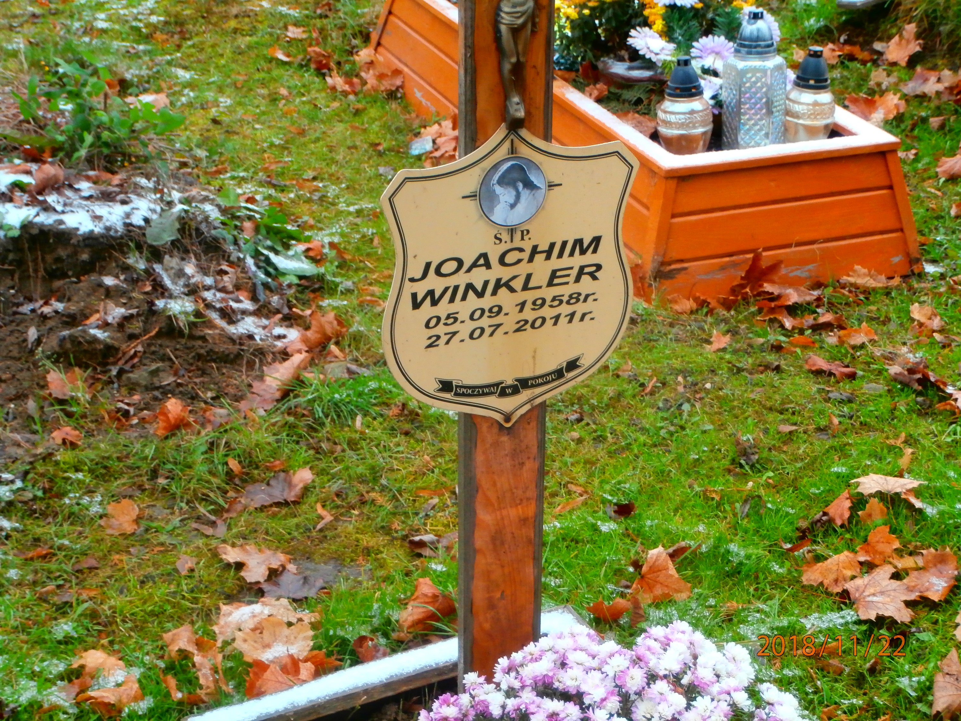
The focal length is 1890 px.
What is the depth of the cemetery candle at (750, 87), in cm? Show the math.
Opposite edges: (756, 9), (753, 147)
Physical size ≈ 27.3 cm
Size in pixels = √((756 - 753)² + (147 - 9)²) = 138 px
Depth = focal length × physical size / size in pixels = 1890 × 27.3 / 138 = 373.9 cm
